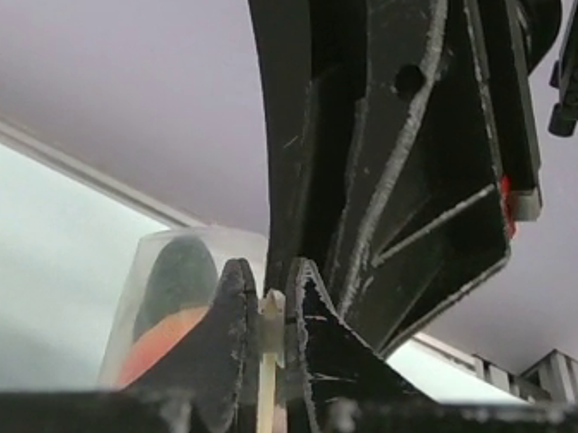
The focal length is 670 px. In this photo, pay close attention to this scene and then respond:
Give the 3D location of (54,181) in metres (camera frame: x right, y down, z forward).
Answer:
(-0.182, -0.028, 0.518)

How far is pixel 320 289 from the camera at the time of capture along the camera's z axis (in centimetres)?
12.5

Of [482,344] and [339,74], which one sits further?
[482,344]

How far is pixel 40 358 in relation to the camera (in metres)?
0.412

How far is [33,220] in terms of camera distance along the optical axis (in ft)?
1.579

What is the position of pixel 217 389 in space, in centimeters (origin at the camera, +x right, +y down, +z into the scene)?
(-0.9, 2.1, 8.1)

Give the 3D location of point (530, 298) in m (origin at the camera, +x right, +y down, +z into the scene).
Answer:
(0.232, 0.078, 0.649)

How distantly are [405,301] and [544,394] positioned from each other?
55.9 cm

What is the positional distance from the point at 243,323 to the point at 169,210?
0.498 metres

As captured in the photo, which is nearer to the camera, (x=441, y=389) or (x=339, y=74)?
(x=339, y=74)

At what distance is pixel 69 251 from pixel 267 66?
13.09 inches

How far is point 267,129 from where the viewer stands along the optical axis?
18.7 centimetres

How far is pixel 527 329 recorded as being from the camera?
0.672 metres

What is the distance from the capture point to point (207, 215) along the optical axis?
2.047ft

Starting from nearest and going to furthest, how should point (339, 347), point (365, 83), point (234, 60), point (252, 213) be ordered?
point (339, 347) < point (365, 83) < point (234, 60) < point (252, 213)

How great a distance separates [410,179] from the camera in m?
0.183

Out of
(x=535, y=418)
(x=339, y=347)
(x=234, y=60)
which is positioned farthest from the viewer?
(x=234, y=60)

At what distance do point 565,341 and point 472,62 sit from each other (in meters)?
0.570

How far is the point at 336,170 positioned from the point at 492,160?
47 mm

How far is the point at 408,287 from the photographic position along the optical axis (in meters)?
0.182

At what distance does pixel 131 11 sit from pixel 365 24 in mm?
382

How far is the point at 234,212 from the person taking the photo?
0.619 meters
